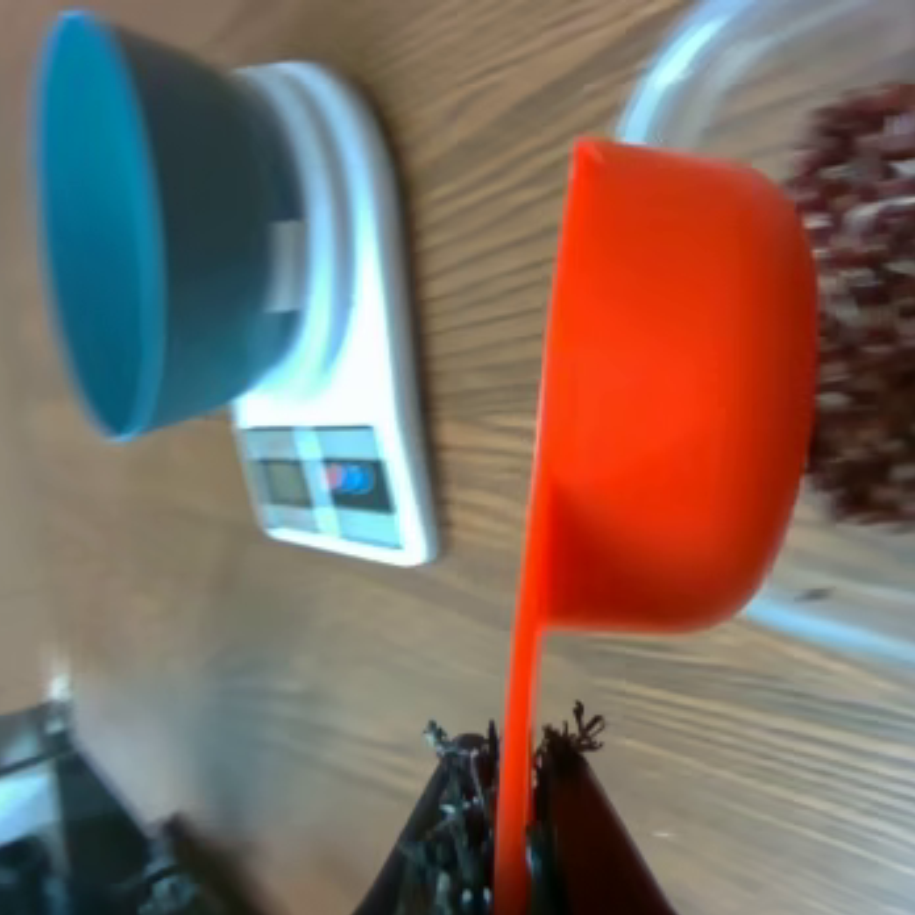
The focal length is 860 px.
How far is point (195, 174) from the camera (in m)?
0.292
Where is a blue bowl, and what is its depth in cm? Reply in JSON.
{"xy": [164, 193], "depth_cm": 28.1}
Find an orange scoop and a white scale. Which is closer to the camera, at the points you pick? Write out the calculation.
Orange scoop: at (679, 364), depth ≈ 9.8 cm
White scale: at (327, 419), depth ≈ 38.0 cm
Depths: 9.8 < 38.0
Closer: orange scoop
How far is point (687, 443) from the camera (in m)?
0.098
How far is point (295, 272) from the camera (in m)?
0.334
